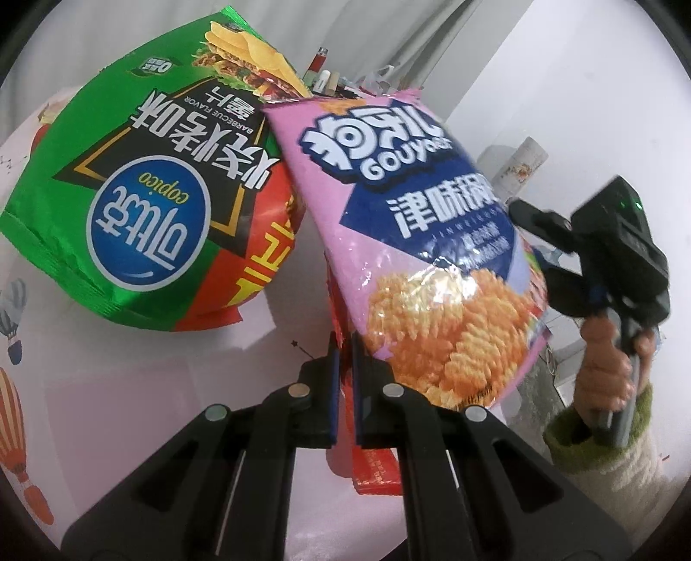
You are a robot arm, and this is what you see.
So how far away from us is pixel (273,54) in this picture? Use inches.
Pixel (273,54) is at a depth of 5.5 inches.
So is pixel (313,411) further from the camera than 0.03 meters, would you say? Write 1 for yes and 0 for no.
1
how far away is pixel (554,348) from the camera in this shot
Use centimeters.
Looking through the camera, pixel (554,348) is about 131.0 centimeters away.
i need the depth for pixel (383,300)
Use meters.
Seen from the camera, pixel (383,300) lies at a depth of 0.113 meters.
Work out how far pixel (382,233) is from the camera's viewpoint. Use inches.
In this image, the depth of pixel (382,233) is roughly 4.7 inches.
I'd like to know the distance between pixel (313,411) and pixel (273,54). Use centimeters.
As the crow flies, pixel (313,411) to pixel (273,54) is 22.1 centimeters.
